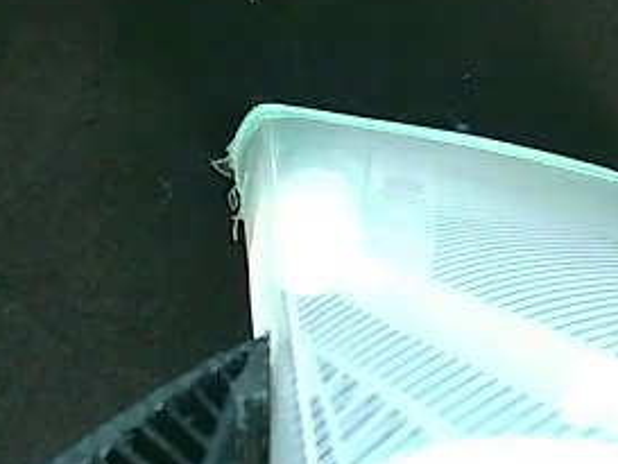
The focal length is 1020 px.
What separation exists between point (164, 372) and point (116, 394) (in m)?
0.01

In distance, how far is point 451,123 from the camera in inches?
9.49

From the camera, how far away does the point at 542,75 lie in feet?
0.79

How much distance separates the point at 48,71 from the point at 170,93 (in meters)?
0.03

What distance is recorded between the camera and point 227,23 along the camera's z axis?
23.6 centimetres

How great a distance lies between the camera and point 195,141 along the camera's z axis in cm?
23.8

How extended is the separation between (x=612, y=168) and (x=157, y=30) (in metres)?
0.11

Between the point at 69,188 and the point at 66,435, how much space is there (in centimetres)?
5.8

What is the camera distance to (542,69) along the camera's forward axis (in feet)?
0.79

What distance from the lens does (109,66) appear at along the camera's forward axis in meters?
0.23

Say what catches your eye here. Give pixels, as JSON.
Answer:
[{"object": "teal mesh pouch", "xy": [598, 338]}]

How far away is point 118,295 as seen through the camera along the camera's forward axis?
241 mm

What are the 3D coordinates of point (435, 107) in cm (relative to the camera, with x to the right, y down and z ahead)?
(3.0, -3.0, 24.0)

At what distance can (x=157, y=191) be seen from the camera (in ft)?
0.78

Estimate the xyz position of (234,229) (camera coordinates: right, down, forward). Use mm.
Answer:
(-17, -1, 238)
